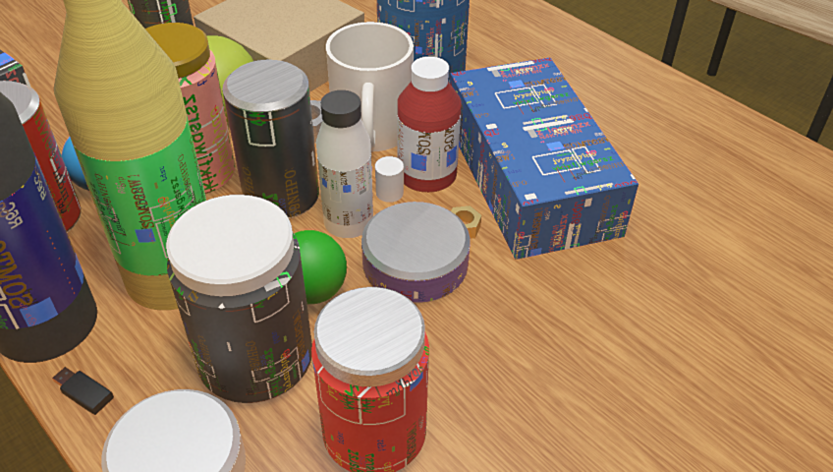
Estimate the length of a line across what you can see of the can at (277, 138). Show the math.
True size ≈ 6.3 cm
Edges: (233, 143), (313, 135)
Apparent size = √((313 − 233)² + (143 − 135)²) = 80 px
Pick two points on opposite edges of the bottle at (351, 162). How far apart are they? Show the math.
True size ≈ 4.0 cm
Edges: (319, 166), (370, 161)
Apparent size = √((370 − 319)² + (166 − 161)²) = 51 px
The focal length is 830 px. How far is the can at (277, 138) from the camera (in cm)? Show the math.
Depth = focal length × true size / apparent size = 830 × 6.3 / 80 = 65.4 cm
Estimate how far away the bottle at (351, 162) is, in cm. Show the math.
Depth = focal length × true size / apparent size = 830 × 4.0 / 51 = 65.1 cm
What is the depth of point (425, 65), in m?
0.675
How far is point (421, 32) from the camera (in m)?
0.754
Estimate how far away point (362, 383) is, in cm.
46.8
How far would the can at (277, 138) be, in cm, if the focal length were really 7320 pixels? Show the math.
Depth = focal length × true size / apparent size = 7320 × 6.3 / 80 = 576.5 cm
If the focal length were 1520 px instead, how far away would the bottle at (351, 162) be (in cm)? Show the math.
Depth = focal length × true size / apparent size = 1520 × 4.0 / 51 = 119.2 cm
